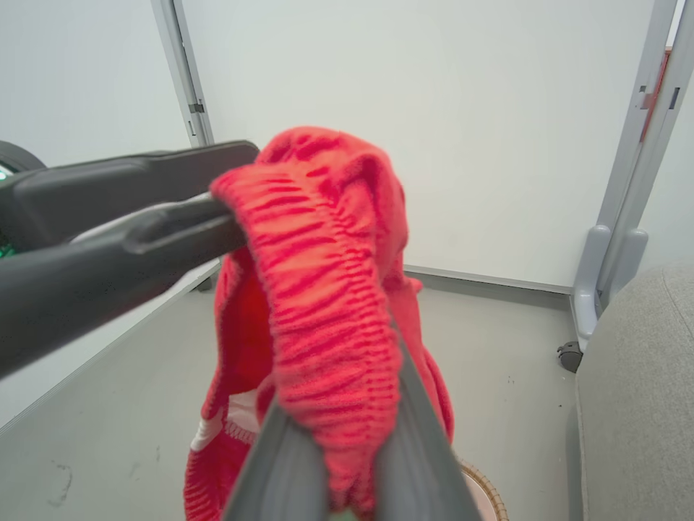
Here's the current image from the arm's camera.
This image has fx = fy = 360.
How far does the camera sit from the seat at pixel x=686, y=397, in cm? 29.1 cm or so.
